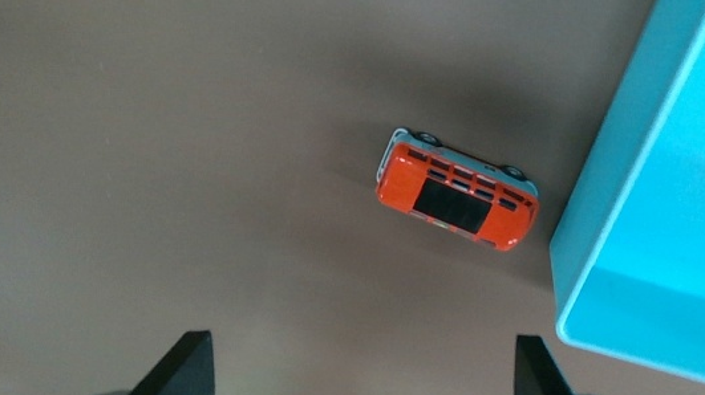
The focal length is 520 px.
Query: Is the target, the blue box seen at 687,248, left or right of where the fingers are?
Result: From what I can see, right.
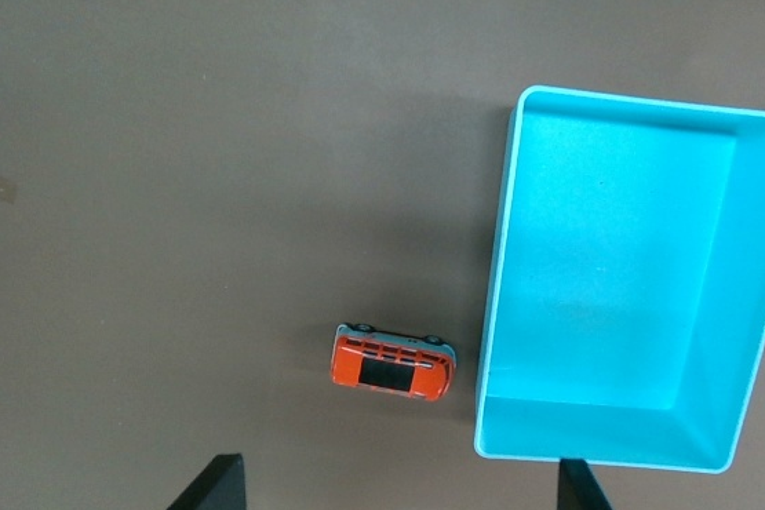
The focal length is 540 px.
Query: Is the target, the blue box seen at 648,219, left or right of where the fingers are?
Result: From what I can see, right.
